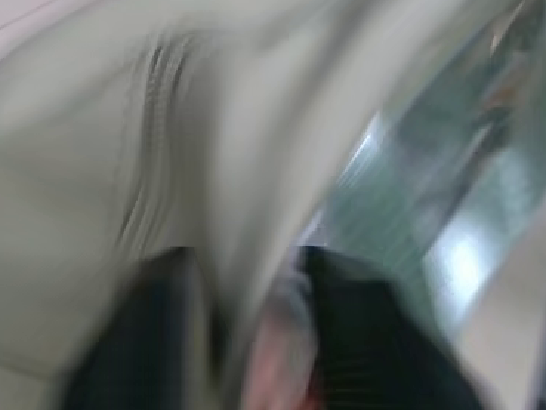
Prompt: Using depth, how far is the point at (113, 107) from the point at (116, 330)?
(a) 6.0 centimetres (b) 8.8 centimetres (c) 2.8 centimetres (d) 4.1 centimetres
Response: (a) 6.0 centimetres

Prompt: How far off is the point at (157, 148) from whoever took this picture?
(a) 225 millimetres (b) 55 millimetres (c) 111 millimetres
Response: (c) 111 millimetres

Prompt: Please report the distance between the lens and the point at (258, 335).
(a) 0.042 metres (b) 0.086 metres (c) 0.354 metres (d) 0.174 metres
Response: (b) 0.086 metres

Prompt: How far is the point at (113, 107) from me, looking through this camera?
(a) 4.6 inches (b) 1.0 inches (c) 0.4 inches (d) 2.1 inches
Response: (a) 4.6 inches

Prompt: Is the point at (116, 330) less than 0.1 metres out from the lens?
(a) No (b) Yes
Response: (b) Yes

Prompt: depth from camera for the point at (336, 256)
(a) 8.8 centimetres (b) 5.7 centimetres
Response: (a) 8.8 centimetres

